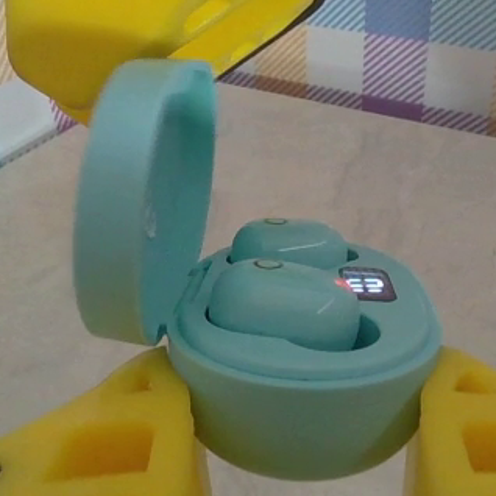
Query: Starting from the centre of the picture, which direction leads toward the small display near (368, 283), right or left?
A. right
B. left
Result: A. right
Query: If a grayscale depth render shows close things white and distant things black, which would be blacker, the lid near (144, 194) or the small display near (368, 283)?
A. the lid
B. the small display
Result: B. the small display
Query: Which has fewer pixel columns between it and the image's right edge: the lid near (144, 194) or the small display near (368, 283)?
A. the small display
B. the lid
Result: A. the small display
